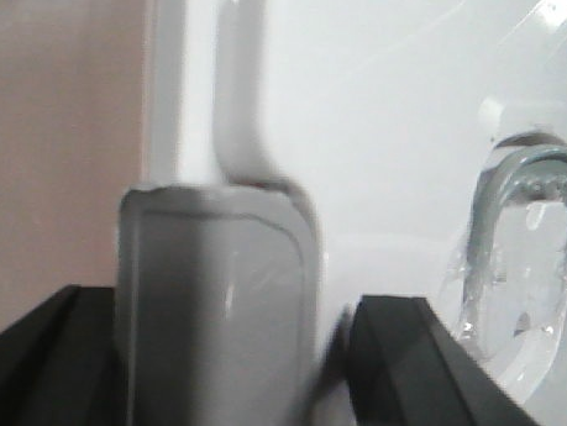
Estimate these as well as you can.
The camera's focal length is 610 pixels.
<question>Depth estimate for the glossy white lid seen at <386, 98>, please.</question>
<answer>12.0 centimeters.</answer>
<question>Please tell me the depth of the surface at <386, 348> as seen from the camera.</question>
<answer>9.3 centimeters.</answer>
<question>How far is the glossy white lid seen at <386, 98> to the grey latch seen at <214, 257>?</question>
<answer>5.2 centimeters.</answer>
<question>What's the range from the camera to the grey latch seen at <214, 257>?</question>
<answer>8.9 centimeters.</answer>
<question>Let me know the depth of the surface at <178, 225>.</question>
<answer>8.8 centimeters.</answer>
<question>Less than 20 centimeters from the camera: is that where the surface at <376, 77> is? Return a boolean.</question>
<answer>True</answer>
<question>What's the length of the vector from the surface at <386, 348> to the surface at <376, 77>?</question>
<answer>5.4 centimeters.</answer>
<question>I'd like to know how much farther the surface at <504, 280> is than the surface at <225, 399> from where the camera is.</question>
<answer>8.6 centimeters.</answer>
